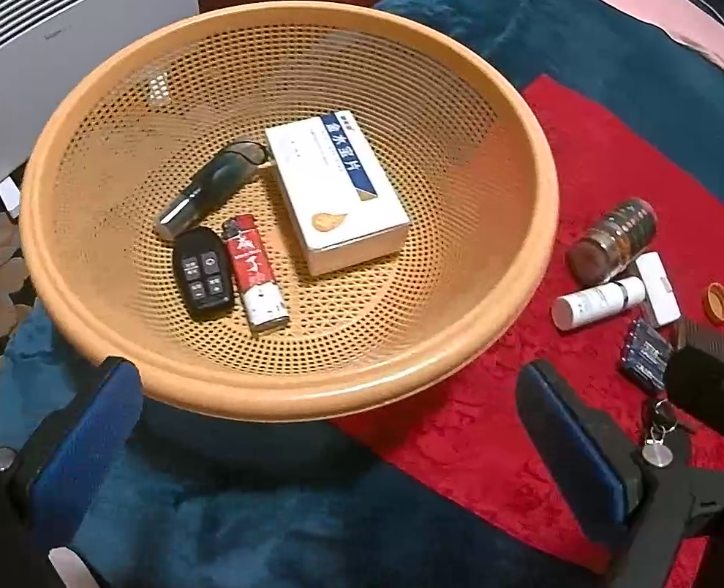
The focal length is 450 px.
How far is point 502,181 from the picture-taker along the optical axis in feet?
0.777

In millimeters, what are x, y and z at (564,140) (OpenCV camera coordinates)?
(198, -142, 385)

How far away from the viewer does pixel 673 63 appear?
1.852 feet

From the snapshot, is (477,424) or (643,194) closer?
(477,424)

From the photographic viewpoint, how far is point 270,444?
230 millimetres

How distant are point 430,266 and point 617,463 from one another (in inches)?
8.49

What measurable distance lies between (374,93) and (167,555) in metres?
0.323

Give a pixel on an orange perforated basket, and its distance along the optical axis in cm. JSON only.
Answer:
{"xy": [102, 325], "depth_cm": 14.2}

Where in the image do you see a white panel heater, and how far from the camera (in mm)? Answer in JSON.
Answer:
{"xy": [43, 40], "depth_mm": 602}

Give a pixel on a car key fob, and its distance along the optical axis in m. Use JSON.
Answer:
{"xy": [204, 278], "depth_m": 0.255}

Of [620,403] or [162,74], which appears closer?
[162,74]

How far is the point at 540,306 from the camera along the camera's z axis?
303mm

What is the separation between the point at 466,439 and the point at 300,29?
0.940ft

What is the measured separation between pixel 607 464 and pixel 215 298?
0.732 ft

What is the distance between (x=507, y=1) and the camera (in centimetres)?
52.4

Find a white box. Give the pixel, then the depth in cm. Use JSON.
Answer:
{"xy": [336, 194], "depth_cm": 26.4}

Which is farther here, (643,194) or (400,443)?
(643,194)

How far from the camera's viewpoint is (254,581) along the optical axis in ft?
0.663

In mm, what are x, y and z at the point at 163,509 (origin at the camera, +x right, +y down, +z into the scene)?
(-106, 122, 211)

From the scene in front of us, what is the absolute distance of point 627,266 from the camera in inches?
13.18

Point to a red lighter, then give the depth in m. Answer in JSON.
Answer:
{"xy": [255, 274], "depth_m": 0.260}

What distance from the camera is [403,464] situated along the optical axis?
9.22 inches
